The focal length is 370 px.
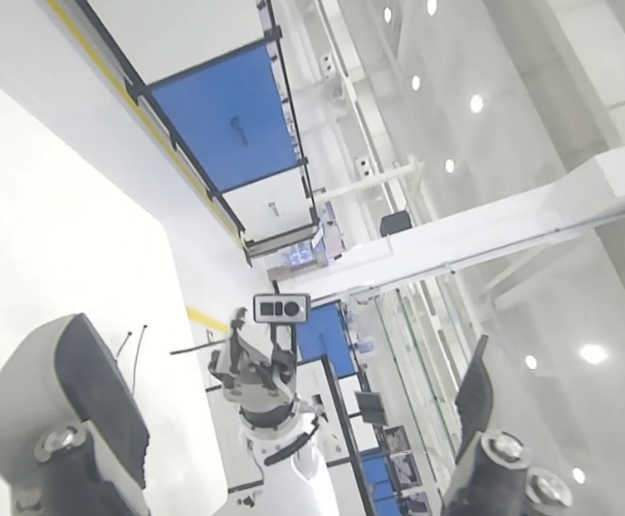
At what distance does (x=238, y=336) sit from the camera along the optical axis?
33.0 centimetres

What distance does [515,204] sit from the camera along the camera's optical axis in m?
3.422

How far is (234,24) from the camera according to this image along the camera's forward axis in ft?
5.438

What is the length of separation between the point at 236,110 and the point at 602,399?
3903mm

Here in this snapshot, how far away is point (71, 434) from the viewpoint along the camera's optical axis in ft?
0.228

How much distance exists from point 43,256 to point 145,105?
1.717 meters

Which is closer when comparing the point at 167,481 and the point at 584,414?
the point at 167,481

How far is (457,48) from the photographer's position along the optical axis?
428.7 centimetres

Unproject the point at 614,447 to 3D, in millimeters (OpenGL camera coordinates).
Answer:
(2648, -1704, -3348)

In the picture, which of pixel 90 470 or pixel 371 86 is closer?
pixel 90 470

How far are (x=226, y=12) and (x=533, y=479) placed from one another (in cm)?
189.0

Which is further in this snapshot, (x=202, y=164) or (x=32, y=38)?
(x=202, y=164)

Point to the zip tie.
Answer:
[189,350]

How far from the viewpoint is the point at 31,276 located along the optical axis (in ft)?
1.214

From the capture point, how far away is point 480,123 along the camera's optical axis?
419.1 cm

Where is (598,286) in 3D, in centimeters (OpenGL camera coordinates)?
(247.7, -28.8, -346.8)

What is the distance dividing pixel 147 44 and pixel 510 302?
4152mm

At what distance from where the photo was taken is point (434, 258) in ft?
11.386
